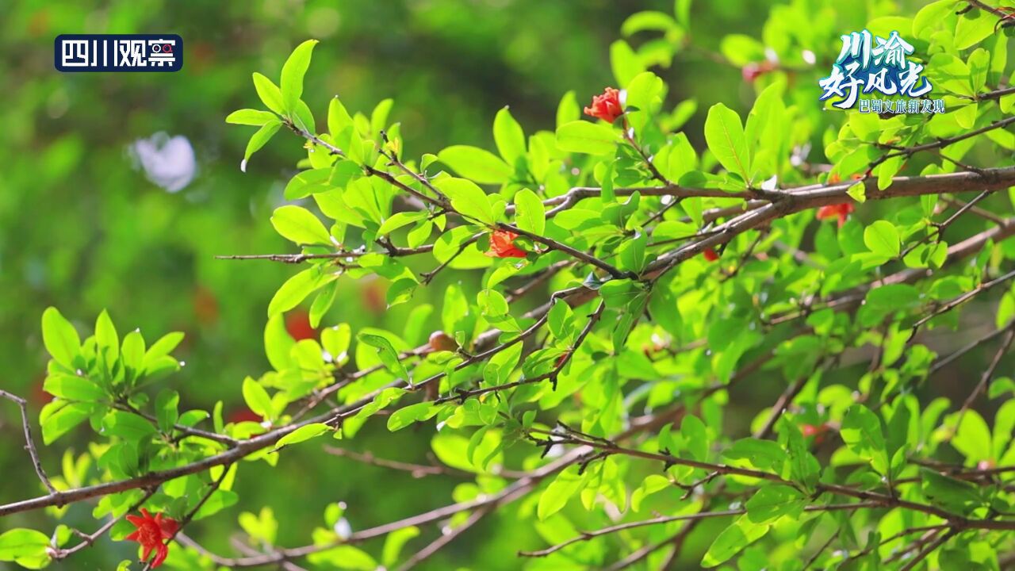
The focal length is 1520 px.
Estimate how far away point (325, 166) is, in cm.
83.8
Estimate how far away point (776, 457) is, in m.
0.890
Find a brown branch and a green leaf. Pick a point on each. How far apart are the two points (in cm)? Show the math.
Brown branch: at (679, 517), depth ≈ 92.9 cm
Green leaf: at (728, 140), depth ≈ 87.3 cm
Difference across the image ≈ 22.7 cm
Depth difference = 92.9 - 87.3 = 5.6 cm
Straight-line distance = √(difference across the image² + depth difference²) = √(22.7² + 5.6²) = 23.4 cm
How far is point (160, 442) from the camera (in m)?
0.921
